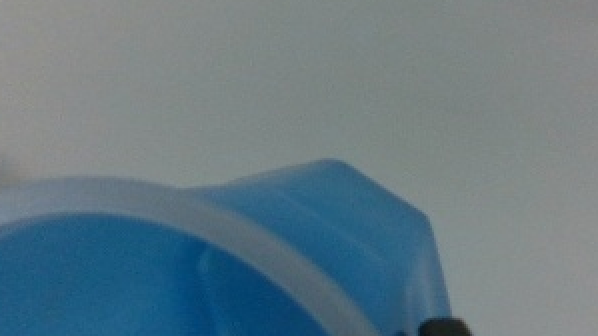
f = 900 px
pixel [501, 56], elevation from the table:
0.0 cm
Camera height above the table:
26.6 cm
